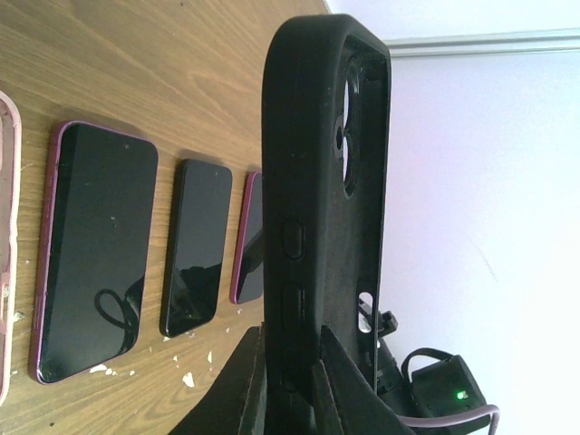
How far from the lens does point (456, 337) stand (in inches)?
26.70

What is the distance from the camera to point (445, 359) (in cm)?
40.3

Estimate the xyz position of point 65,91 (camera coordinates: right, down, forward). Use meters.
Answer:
(-0.120, -0.070, 0.189)

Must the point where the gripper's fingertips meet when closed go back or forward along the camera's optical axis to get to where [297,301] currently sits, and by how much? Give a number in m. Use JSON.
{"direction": "back", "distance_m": 0.032}

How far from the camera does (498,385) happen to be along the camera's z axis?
25.62 inches

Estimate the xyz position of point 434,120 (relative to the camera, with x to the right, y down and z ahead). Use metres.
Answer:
(0.286, -0.199, 0.694)

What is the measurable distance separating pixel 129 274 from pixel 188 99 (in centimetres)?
14.3

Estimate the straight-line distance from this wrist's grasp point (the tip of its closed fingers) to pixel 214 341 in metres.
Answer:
0.29

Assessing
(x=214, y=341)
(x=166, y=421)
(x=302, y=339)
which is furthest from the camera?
(x=214, y=341)

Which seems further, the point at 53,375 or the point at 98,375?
the point at 98,375

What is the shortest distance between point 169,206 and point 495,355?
661mm

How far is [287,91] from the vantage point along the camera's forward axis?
55 millimetres

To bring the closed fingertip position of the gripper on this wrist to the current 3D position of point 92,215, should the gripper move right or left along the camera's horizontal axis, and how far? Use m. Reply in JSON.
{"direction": "left", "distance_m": 0.114}

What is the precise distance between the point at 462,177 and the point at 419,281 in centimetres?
21.8

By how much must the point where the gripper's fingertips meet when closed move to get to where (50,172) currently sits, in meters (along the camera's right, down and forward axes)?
(-0.124, -0.059, 0.087)

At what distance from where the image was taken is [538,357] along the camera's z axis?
62.8 centimetres

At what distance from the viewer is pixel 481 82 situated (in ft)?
2.18

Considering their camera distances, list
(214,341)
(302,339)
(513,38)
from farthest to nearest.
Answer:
1. (513,38)
2. (214,341)
3. (302,339)

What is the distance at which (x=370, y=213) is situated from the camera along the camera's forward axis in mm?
124

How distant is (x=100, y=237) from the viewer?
210 mm

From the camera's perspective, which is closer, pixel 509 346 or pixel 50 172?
pixel 50 172

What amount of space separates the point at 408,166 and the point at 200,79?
1.718ft

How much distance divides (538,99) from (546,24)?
4.76 inches

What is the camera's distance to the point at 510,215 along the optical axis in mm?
646

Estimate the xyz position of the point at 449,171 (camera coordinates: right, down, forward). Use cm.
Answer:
(31.1, -9.6, 68.4)

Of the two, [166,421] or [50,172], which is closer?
[50,172]

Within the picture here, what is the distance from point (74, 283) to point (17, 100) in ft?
0.32
